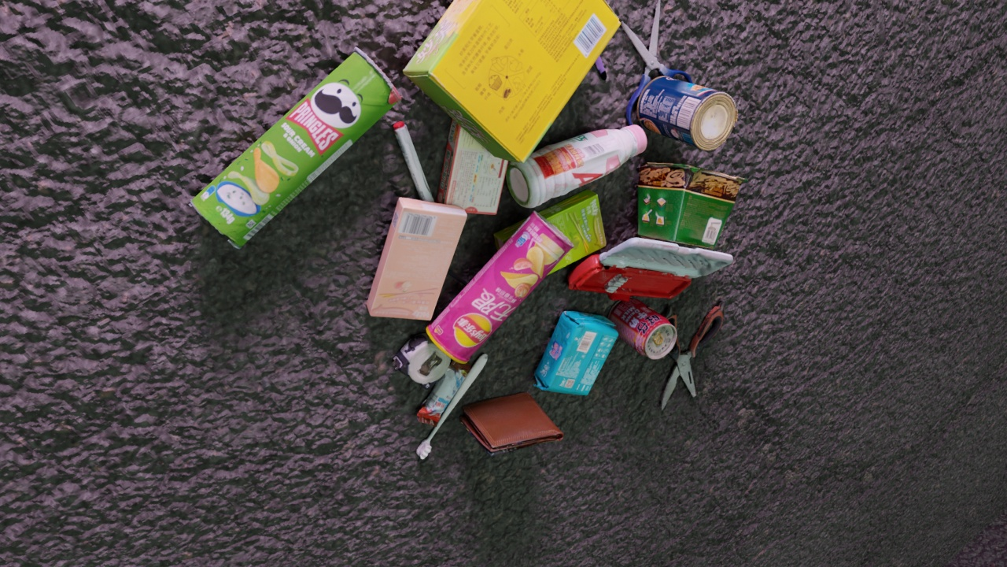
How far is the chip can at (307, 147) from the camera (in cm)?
75.5
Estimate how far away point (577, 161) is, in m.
0.907
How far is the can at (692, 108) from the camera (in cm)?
94.3
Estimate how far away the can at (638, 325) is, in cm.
110.4
